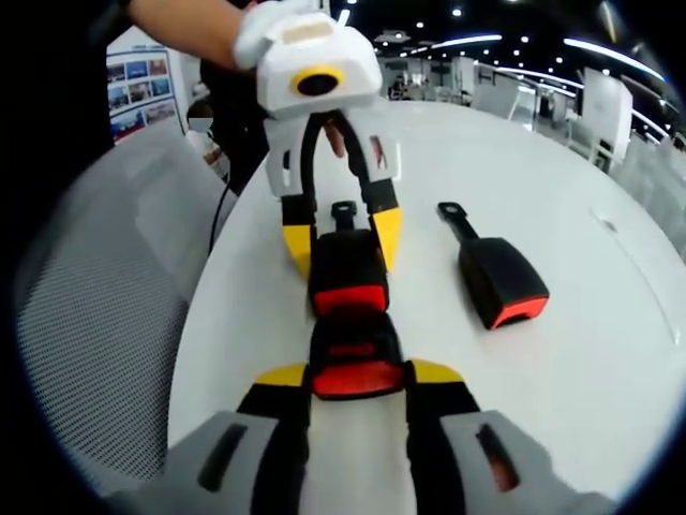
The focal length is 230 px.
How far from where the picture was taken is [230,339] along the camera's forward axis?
14.7 cm

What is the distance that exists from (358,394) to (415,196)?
0.748 ft

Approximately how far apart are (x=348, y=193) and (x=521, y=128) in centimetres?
106.2

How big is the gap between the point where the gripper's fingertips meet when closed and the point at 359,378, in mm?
26

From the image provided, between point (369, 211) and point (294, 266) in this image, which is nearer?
point (369, 211)

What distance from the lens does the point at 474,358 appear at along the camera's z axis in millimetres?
117

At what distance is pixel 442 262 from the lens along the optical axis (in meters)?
0.178

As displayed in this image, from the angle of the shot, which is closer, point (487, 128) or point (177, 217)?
point (177, 217)

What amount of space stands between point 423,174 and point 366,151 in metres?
0.195

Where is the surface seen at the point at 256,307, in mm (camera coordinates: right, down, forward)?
(-75, 36, 167)

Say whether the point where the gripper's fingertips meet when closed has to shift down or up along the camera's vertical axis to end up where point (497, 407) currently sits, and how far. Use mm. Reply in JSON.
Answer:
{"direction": "down", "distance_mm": 23}

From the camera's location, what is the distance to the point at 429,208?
0.778 feet

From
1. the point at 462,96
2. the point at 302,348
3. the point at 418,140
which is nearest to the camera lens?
the point at 302,348

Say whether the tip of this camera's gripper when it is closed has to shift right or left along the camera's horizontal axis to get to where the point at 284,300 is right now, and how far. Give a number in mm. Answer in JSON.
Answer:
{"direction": "left", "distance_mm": 55}

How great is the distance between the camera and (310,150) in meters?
0.149

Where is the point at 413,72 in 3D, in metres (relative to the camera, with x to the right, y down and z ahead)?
(1.633, -4.945, 4.168)

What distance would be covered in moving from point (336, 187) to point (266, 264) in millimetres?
155

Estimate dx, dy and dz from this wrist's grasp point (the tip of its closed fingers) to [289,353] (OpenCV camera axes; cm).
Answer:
(-4.4, -0.2, 1.1)

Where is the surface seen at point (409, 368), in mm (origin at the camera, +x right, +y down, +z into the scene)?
(29, 52, 100)

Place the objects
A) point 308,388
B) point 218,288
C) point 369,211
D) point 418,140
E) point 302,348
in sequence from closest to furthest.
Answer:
point 308,388 → point 302,348 → point 369,211 → point 218,288 → point 418,140

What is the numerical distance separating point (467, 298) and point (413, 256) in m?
0.059

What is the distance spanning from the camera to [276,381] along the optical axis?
0.273ft

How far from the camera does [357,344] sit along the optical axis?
10.8 cm

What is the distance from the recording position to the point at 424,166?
12.88 inches

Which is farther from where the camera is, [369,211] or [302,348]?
[369,211]

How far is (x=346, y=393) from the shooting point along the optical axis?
99 millimetres
